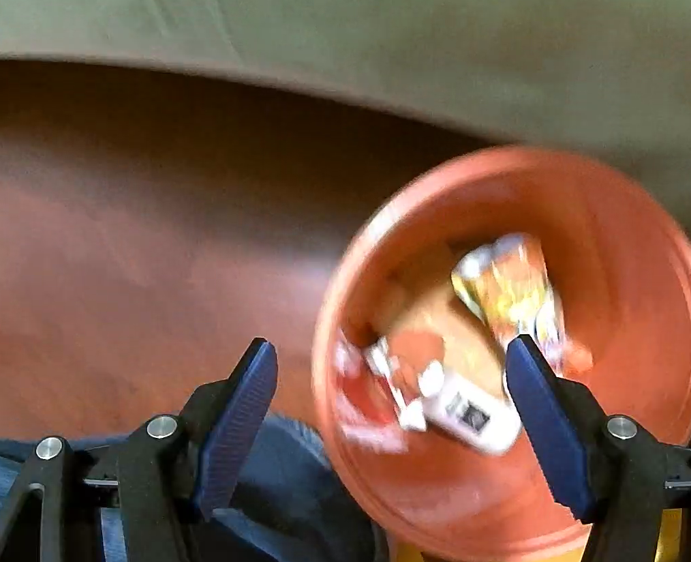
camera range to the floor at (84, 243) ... 49 cm
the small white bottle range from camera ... 30 cm
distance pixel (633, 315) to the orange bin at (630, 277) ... 3 cm
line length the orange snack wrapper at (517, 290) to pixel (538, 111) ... 14 cm
